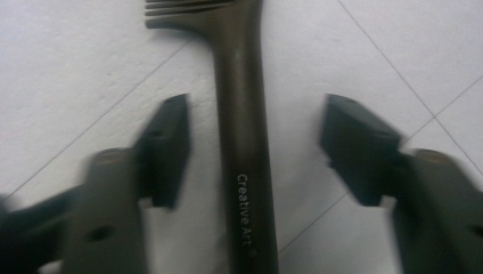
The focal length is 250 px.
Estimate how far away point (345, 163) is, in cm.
8.4
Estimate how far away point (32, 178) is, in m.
0.105
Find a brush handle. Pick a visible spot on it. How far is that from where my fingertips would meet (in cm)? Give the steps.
Where the fingertips would meet: at (252, 126), depth ~ 10.8 cm
Brush handle: at (244, 136), depth ~ 9.0 cm
Forward = object depth - fingertip depth = 9.0 - 10.8 = -1.8 cm
Right of the fingertips ~ -0.4 cm
Down from the fingertips ~ 0.4 cm
Distance = sqrt(forward**2 + right**2 + down**2) = sqrt((-1.8)**2 + (-0.4)**2 + 0.4**2) = 1.9 cm
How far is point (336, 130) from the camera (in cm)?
8.6
